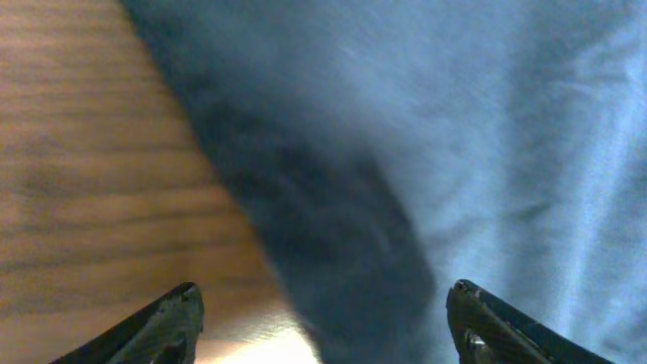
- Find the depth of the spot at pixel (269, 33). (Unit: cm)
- 11.3 centimeters
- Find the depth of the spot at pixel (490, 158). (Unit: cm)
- 13.7 centimeters
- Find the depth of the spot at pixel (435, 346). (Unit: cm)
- 12.6 centimeters
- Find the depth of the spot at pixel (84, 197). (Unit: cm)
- 9.7 centimeters
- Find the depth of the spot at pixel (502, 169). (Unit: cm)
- 13.8 centimeters
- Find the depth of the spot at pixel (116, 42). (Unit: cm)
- 10.3 centimeters
